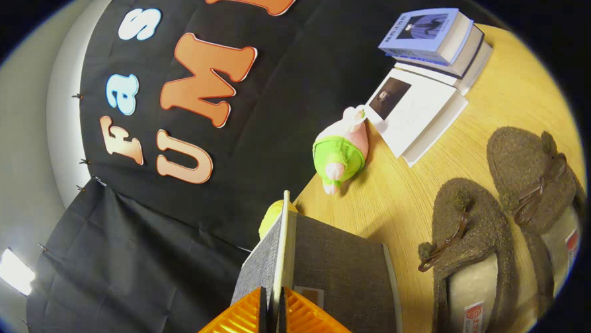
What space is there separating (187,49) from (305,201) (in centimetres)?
77.5

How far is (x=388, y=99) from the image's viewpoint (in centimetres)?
43.7

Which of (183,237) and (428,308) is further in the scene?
(183,237)

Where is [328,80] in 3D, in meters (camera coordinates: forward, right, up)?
(0.650, 0.113, 0.322)

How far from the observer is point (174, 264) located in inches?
35.17

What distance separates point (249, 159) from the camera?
85.4 cm

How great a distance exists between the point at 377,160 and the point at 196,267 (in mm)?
1047

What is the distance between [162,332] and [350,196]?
1138 mm

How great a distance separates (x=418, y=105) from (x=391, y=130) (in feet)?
0.266

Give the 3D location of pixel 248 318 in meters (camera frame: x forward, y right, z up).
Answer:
(0.087, -0.023, -0.093)

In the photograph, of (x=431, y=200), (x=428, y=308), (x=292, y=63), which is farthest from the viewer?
(x=292, y=63)

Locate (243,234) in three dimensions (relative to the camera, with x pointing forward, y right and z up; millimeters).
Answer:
(1130, -288, -429)

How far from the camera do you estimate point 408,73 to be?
389mm

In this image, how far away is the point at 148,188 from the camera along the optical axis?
1.015 metres

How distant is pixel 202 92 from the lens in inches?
27.85

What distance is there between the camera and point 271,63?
0.635m

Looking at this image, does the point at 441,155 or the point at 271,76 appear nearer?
the point at 441,155

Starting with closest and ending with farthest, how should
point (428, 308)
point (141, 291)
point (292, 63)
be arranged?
1. point (428, 308)
2. point (292, 63)
3. point (141, 291)

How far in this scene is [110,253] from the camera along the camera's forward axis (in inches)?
30.45

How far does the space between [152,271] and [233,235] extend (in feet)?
1.736

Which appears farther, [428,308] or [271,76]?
[271,76]

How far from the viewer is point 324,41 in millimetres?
575

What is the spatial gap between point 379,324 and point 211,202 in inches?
39.62
